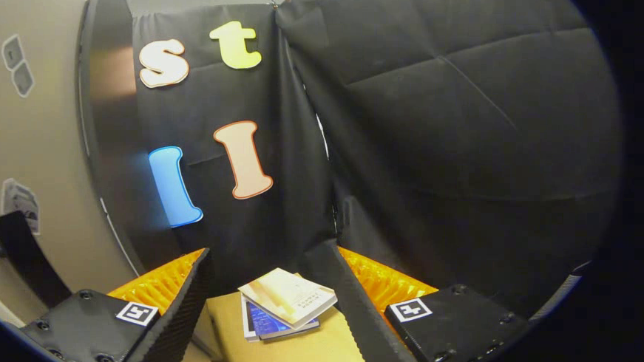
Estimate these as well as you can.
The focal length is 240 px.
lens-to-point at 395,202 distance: 72 cm.
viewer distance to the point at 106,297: 5 cm.
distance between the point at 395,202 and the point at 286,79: 68 cm.
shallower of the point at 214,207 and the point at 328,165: The point at 214,207.
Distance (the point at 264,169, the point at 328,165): 25 cm.
